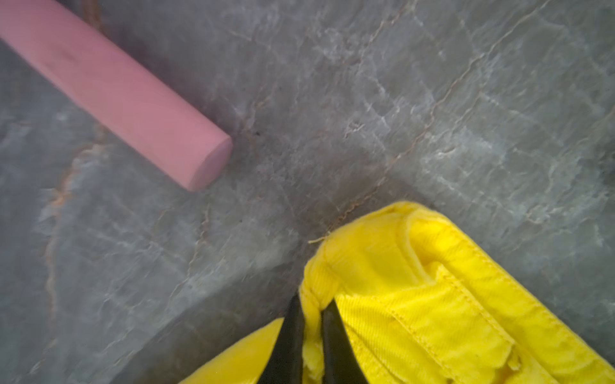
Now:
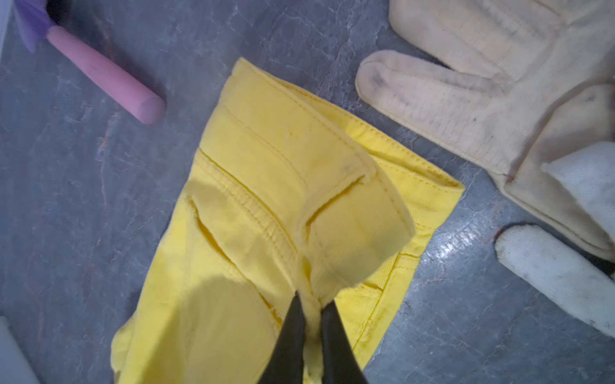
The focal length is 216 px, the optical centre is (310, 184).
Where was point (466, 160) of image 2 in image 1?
out of view
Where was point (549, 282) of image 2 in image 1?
out of view
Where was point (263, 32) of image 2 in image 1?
[483, 39]
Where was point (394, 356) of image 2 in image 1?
out of view
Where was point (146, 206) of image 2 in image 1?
[157, 317]
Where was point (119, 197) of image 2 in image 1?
[92, 300]
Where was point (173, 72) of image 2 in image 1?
[259, 83]
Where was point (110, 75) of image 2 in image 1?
[115, 78]
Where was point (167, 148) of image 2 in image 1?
[218, 225]
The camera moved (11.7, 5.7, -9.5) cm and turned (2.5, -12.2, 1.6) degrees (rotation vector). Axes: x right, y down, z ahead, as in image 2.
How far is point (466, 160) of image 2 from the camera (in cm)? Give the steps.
Match in image 1: out of view, so can't triangulate
Depth ≈ 14.7 cm
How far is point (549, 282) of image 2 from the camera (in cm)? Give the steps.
Match in image 1: out of view, so can't triangulate
Depth ≈ 14.5 cm
